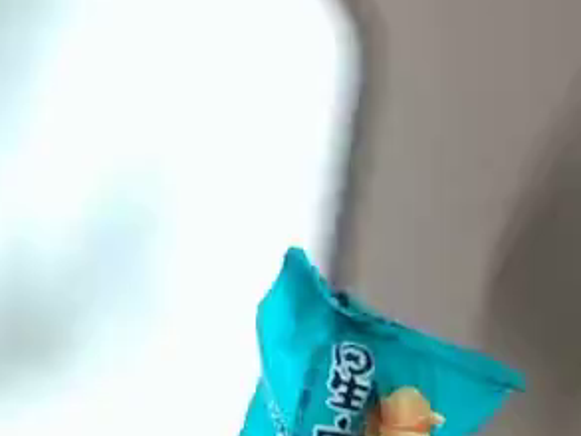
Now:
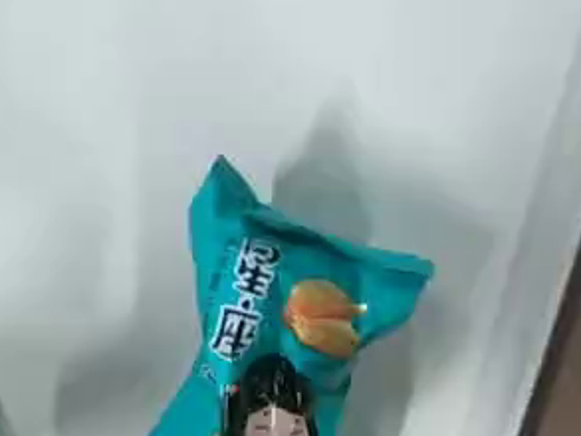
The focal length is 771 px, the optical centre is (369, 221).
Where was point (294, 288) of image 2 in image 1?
moved
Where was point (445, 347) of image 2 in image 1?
hidden
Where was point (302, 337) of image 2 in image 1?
moved
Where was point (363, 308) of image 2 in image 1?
moved
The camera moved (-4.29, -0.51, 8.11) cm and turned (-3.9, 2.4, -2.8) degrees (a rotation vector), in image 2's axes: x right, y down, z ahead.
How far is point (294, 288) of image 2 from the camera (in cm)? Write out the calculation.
In image 1: it moved, so can't triangulate
Estimated depth ≈ 16.6 cm
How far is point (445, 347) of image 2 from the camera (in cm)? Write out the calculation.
In image 1: hidden, so can't triangulate
Estimated depth ≈ 21.1 cm
